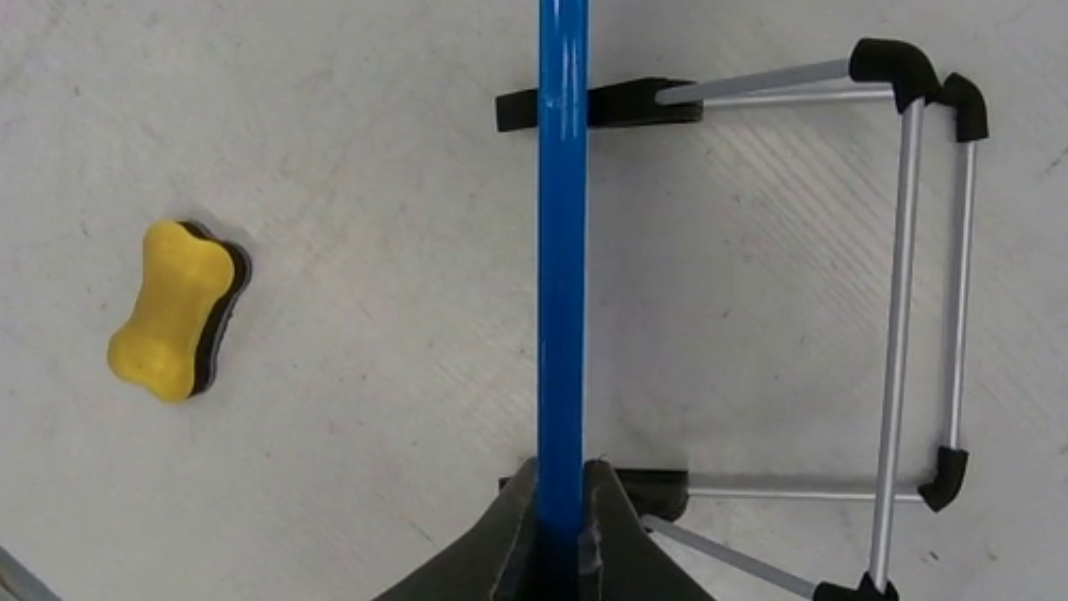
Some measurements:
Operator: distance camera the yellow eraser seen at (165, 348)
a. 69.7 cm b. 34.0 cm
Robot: b. 34.0 cm
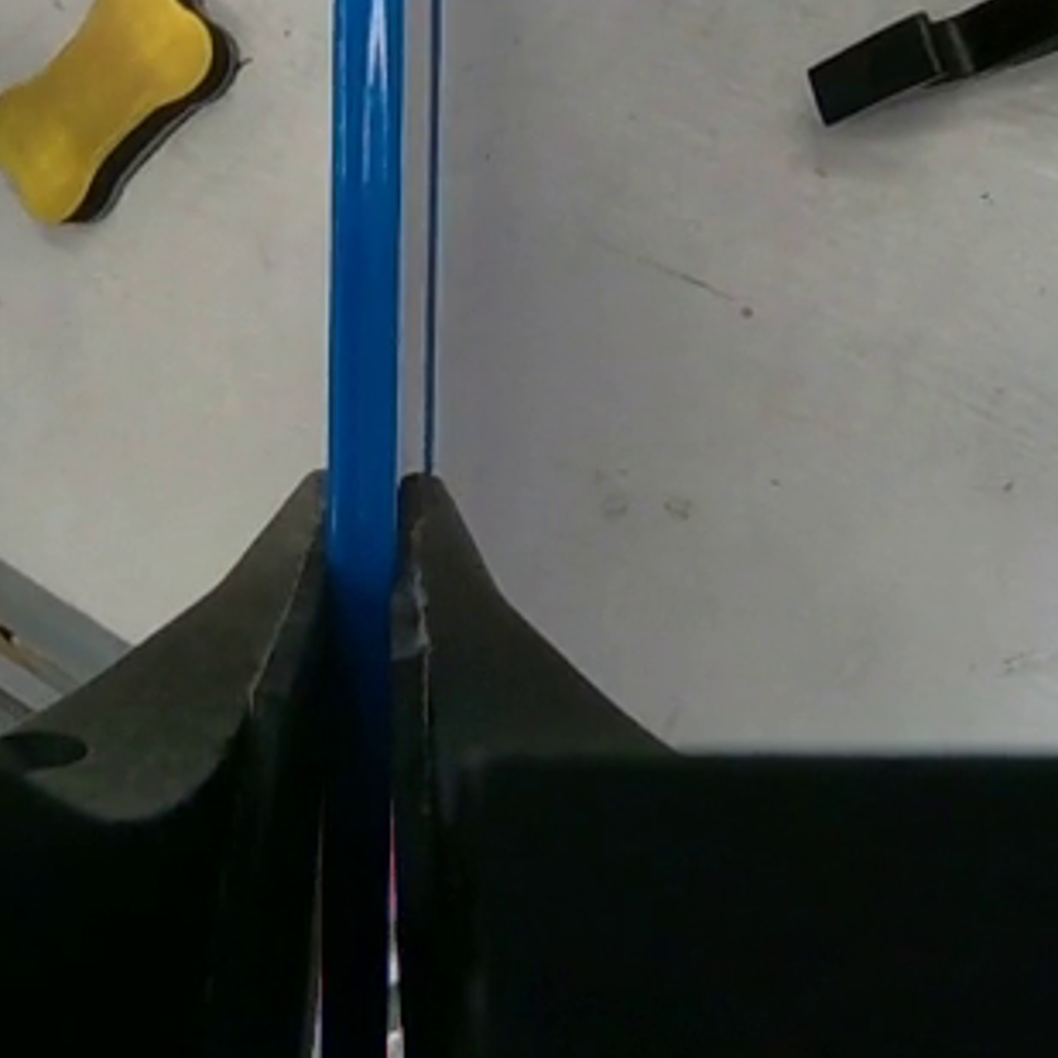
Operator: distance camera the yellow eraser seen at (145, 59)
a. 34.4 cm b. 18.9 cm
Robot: a. 34.4 cm
